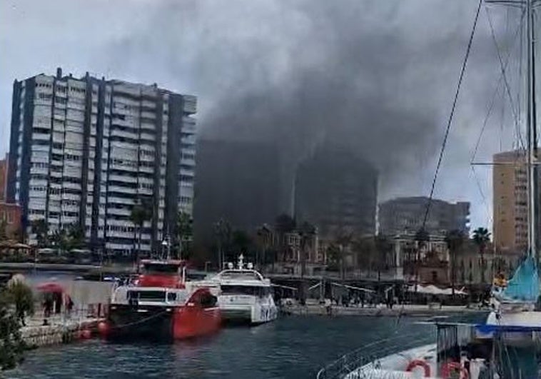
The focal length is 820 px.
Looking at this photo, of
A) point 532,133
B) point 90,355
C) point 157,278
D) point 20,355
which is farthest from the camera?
point 157,278

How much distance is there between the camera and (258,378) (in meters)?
42.5

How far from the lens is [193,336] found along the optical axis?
7056cm

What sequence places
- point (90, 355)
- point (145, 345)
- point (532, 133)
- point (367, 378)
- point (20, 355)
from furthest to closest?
point (145, 345) > point (90, 355) > point (532, 133) > point (367, 378) > point (20, 355)

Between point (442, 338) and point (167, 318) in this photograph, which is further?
point (167, 318)

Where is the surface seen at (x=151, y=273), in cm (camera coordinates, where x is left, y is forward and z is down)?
(1070, 7412, 752)

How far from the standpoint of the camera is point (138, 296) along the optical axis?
67562mm

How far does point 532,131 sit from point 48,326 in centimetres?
3993

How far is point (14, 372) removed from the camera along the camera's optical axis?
39.9 metres

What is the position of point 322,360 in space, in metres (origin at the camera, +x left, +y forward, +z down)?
(-3.49, 55.50, 11.50)

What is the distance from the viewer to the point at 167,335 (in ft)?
213

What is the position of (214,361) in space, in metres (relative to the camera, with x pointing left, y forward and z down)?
(3.47, 51.03, 10.66)

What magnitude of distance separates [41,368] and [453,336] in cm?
2601

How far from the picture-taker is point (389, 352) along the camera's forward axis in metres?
34.2

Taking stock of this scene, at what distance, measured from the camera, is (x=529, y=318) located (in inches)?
912

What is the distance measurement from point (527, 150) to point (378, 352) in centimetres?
1064

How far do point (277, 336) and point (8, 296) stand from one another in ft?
194

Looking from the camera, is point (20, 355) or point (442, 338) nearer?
point (20, 355)

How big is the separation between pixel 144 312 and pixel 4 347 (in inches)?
1941

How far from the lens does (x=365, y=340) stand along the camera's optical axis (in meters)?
75.3

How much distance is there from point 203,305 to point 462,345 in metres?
55.0

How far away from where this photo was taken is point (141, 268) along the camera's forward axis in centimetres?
7588

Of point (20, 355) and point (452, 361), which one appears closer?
point (20, 355)
